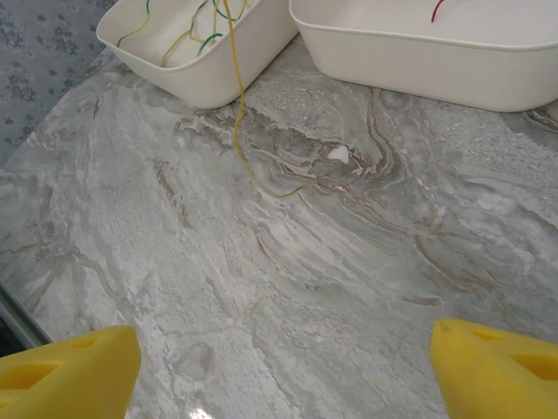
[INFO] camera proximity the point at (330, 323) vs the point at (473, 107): point at (330, 323)
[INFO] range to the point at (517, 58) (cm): 22.1
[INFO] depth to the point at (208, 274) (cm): 31.2
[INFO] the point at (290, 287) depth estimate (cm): 27.8
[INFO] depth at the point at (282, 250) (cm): 29.6
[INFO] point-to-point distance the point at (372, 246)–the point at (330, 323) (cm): 6.8
